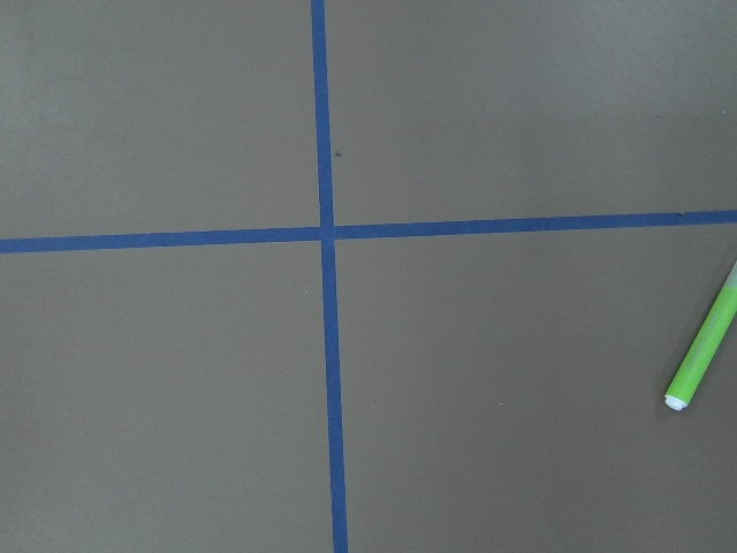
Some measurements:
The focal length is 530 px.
(1) please estimate depth for point x=531, y=33
Tell me briefly.
Solution: Estimated at 41.5 cm.
(2) Let me know whether point x=134, y=512 is farther from the camera than 90 cm. Write 1 for yes and 0 for no.
Solution: 0
(3) Depth to point x=575, y=67, please. Tell me briefly.
Solution: Looks like 41.4 cm.
(4) Roughly how far is point x=134, y=512 from point x=658, y=384 in the actual scene? Tell me briefly.
Solution: Looks like 38.7 cm.
(5) What is the distance between the camera and point x=10, y=84? Answer in a sentence.
Solution: It's roughly 39.6 cm from the lens.
